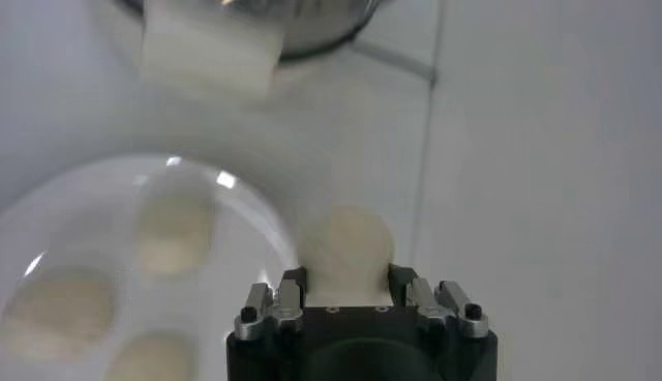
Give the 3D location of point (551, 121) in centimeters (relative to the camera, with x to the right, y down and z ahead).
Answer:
(43.6, -15.0, 67.5)

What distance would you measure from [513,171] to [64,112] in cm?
66.4

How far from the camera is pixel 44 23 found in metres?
0.335

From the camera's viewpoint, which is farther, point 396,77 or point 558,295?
point 558,295

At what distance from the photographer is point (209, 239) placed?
386 mm

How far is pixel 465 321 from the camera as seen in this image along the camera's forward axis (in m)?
0.149

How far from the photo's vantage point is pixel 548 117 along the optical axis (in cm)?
67.1

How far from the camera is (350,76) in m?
0.482

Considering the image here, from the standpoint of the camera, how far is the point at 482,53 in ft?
1.959

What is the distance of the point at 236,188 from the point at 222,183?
0.016m

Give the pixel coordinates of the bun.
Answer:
(347, 248)

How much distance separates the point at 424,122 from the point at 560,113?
35.7 cm

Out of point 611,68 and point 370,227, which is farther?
point 611,68

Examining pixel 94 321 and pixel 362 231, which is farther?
pixel 94 321

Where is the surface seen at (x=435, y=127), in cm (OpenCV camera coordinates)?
(16.4, -11.0, 54.6)

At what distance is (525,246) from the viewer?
62.7cm

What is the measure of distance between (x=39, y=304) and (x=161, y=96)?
0.233 m

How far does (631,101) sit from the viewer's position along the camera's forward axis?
801mm
